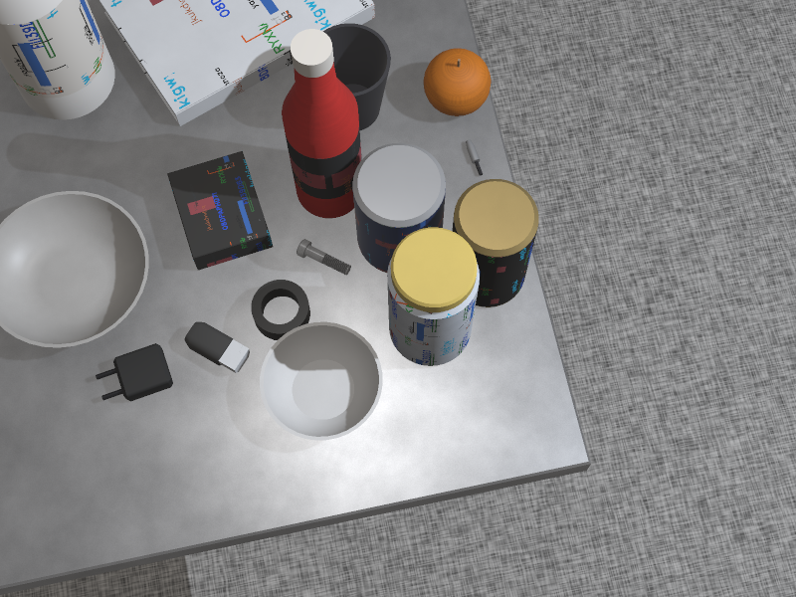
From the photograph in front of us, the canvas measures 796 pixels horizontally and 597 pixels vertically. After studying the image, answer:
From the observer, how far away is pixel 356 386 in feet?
3.312

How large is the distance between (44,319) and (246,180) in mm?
209

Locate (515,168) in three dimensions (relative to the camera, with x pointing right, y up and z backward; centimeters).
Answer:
(17.2, 18.9, -176.8)

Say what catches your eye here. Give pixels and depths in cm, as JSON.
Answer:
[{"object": "plug", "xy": [217, 346], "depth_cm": 100.7}, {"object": "can", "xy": [497, 236], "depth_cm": 92.9}]

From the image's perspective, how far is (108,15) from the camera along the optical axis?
1.140 metres

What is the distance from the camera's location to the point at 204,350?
100.8 cm

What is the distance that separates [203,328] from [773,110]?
3.637 ft

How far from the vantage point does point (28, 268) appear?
3.437 ft

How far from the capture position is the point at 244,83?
1102 mm

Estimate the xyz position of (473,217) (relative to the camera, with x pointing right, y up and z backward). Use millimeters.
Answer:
(58, 63, -935)

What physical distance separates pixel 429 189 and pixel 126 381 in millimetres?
296

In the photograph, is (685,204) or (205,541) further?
(685,204)

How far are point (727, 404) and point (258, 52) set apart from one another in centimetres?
87.1

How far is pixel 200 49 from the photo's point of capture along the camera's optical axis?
1103 millimetres

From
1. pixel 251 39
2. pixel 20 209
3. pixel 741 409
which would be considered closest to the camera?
pixel 20 209

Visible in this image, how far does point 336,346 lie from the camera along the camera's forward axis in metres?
1.014

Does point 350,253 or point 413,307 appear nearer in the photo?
point 413,307

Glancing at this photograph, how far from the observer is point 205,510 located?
979 millimetres
